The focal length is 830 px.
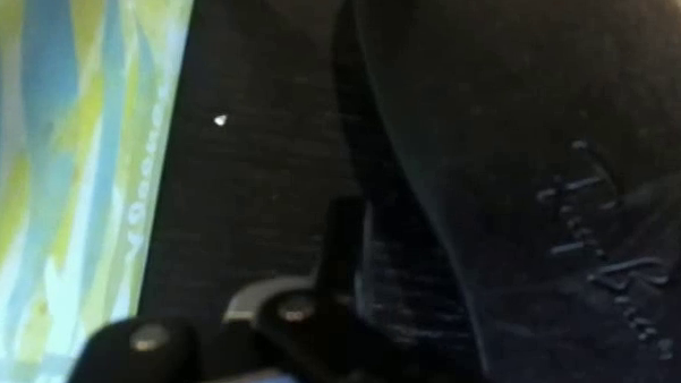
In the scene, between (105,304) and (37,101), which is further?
(105,304)

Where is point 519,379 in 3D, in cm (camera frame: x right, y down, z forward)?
(3.5, 3.7, 16.2)

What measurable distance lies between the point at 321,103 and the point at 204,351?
10.7 cm

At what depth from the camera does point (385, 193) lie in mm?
214

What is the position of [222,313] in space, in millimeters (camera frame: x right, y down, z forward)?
(-29, 31, 220)

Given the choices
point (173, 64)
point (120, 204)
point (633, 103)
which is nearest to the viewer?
point (633, 103)

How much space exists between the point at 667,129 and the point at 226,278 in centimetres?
11.7

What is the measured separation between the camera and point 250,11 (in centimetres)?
21.5

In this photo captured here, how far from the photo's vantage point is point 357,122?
0.21 meters

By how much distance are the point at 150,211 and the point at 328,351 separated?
0.373 ft

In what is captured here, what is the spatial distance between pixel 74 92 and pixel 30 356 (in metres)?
0.05

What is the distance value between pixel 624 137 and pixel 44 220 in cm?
10.7

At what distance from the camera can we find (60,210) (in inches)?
6.01

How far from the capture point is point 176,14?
200 millimetres

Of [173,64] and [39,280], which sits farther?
[173,64]

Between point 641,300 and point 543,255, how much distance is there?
0.069 feet

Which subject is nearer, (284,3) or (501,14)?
(501,14)

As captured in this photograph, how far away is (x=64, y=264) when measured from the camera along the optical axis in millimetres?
159

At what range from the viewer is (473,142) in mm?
163

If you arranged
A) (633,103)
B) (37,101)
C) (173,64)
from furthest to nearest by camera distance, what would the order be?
(173,64)
(633,103)
(37,101)

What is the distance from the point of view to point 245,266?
21.9 cm

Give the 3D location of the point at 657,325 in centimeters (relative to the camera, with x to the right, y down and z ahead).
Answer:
(6.2, 2.6, 15.8)

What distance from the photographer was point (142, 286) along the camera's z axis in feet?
0.73
